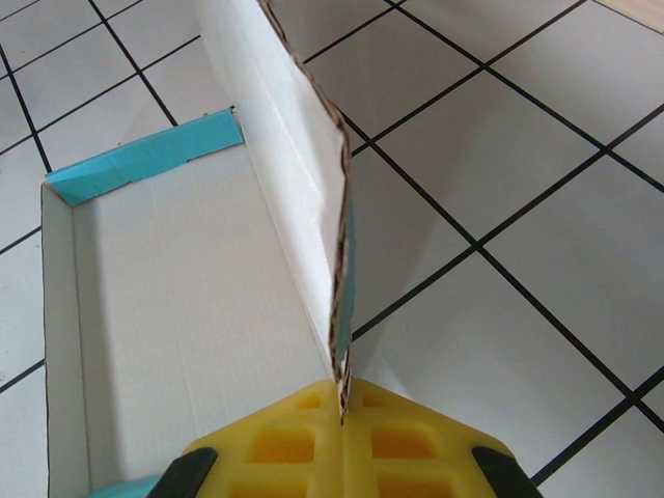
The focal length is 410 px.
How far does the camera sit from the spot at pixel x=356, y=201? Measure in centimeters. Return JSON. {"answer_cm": 25.5}
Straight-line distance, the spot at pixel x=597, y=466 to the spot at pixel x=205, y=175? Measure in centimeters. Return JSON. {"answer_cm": 27.2}
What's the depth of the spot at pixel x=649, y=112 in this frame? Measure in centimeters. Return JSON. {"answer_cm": 24.6}
